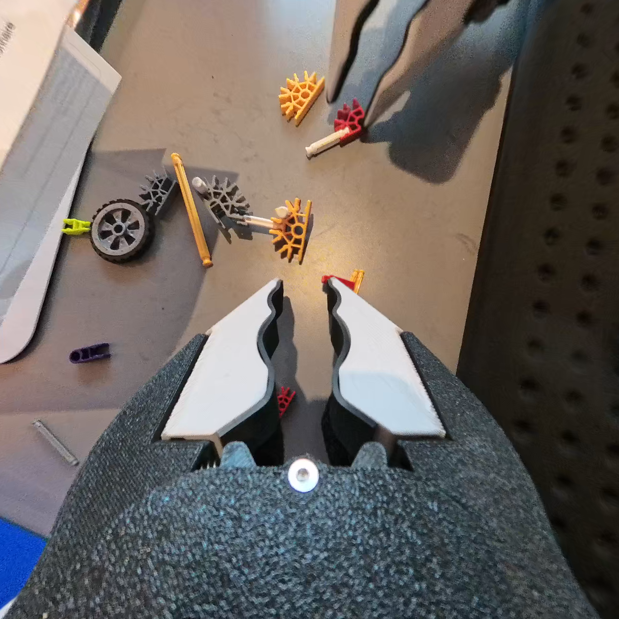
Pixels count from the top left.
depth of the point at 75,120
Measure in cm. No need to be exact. 14
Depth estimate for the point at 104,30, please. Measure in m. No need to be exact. 0.21
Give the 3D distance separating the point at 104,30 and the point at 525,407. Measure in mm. 400
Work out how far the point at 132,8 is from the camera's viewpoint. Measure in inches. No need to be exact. 8
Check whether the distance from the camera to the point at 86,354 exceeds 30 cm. no
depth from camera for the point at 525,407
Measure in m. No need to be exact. 0.14
